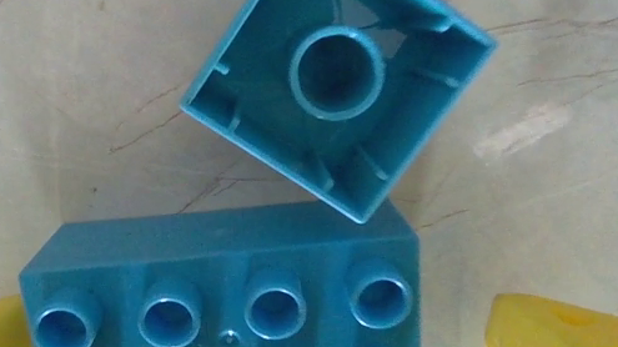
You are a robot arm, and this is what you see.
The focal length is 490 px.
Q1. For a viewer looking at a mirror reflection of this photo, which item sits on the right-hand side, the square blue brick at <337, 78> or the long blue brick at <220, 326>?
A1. the long blue brick

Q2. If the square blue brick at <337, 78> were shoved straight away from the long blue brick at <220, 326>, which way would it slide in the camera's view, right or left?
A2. right

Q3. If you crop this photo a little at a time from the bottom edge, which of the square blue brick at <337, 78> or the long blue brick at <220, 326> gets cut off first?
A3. the long blue brick

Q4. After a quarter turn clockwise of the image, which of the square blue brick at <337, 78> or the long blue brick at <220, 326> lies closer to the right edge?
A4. the square blue brick

